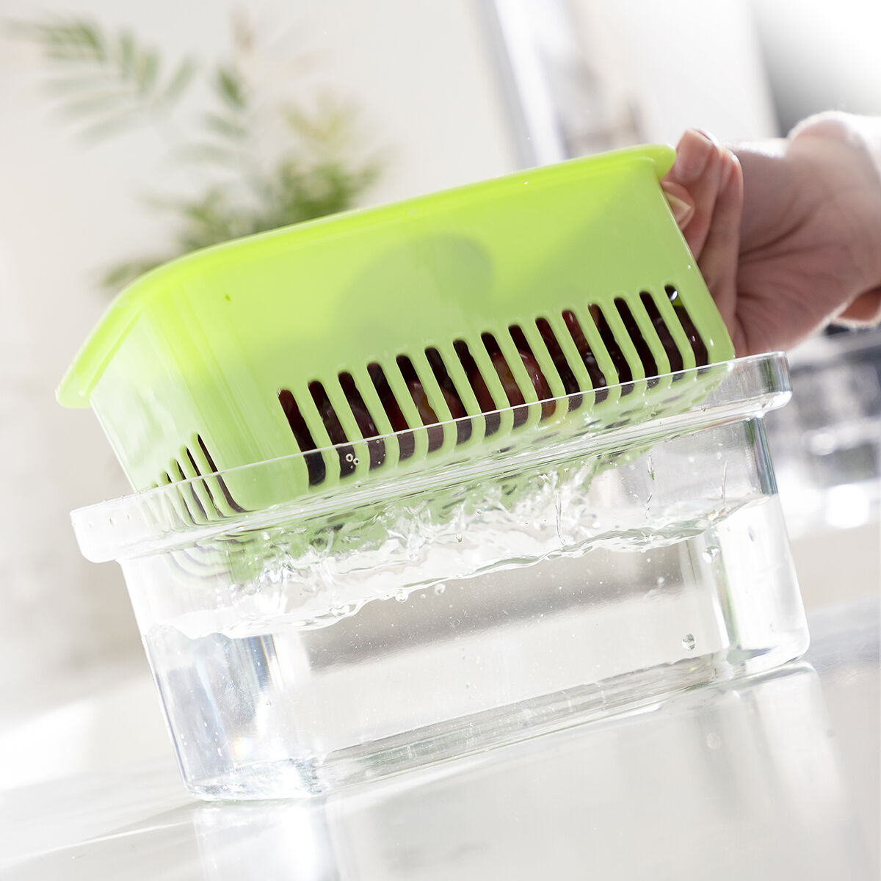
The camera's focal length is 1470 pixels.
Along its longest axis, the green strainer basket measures 175 mm.
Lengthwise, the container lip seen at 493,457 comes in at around 200 mm.
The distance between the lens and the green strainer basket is 399 mm.
